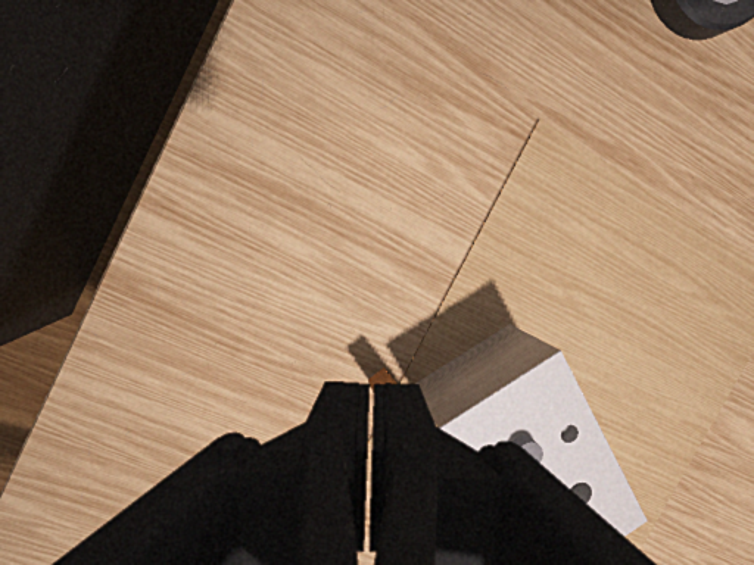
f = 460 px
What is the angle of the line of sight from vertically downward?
Approximately 13 deg.

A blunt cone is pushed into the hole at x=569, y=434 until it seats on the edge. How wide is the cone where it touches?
Approximately 1.2 centimetres.

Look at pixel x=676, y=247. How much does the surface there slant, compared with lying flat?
Approximately 0 deg.

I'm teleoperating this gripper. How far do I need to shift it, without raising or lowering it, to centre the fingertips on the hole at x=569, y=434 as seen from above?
Approximately 17.6 centimetres.

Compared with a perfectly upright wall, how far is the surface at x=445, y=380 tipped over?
Approximately 0 deg.

